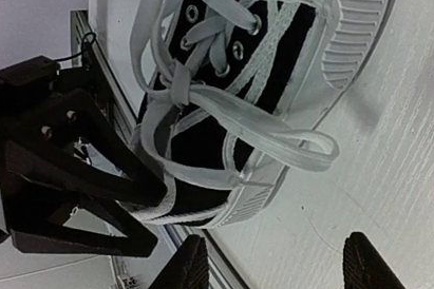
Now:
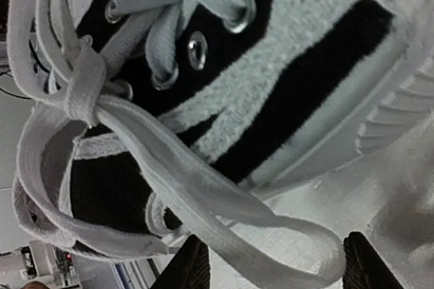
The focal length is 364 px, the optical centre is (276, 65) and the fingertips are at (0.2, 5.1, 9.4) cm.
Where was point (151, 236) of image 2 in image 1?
[232, 171]
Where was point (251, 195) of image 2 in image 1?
[280, 120]
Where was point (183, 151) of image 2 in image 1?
[239, 101]
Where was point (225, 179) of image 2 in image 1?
[264, 111]
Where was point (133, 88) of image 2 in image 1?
[205, 82]
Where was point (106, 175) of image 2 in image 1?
[195, 136]
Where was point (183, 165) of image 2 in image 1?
[241, 108]
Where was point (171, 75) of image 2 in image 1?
[226, 68]
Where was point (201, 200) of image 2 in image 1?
[253, 124]
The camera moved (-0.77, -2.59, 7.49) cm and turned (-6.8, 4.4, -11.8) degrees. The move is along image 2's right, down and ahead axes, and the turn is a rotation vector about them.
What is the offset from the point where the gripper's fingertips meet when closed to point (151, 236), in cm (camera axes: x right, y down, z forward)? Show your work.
Match in image 1: (232, 171)
Lens distortion: too large to triangulate
Depth ≈ 9.8 cm
Right of the camera ≈ -3.8 cm
Down from the camera ≈ 5.2 cm
Offset = (right, down, depth) − fingertips = (-3.8, 5.2, 9.8) − (0.2, 5.1, 9.4) = (-4.0, 0.1, 0.4) cm
Between the fingers? maybe
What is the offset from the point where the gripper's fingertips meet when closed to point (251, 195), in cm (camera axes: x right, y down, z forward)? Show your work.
Match in image 1: (280, 120)
Lens distortion: small
Corrected for the turn = (280, 120) rotated by (6.8, -4.4, 11.8) degrees = (245, 74)
Shift in y = 74 − 195 = -121 px
Pixels from centre = 74 − 65 = 9 px
Depth = (focal length × move down − pixels from centre × move ahead) ÷ shift = (364 × (-2.59) − 9 × 7.49) ÷ (-121) = (-942.76 − 67.41) ÷ (-121) = -1010.17 ÷ (-121) = 8.3 cm
Right of the camera = (x − centre x) × depth ÷ focal length = (251 − 276) × 8.3 ÷ 364 = -0.6 cm
Down from the camera = (y − centre y) × depth ÷ focal length = (195 − 65) × 8.3 ÷ 364 = 3.0 cm
Offset = (right, down, depth) − fingertips = (-0.6, 3.0, 8.3) − (0.2, 5.1, 9.4) = (-0.8, -2.1, -1.1) cm
Between the fingers? no
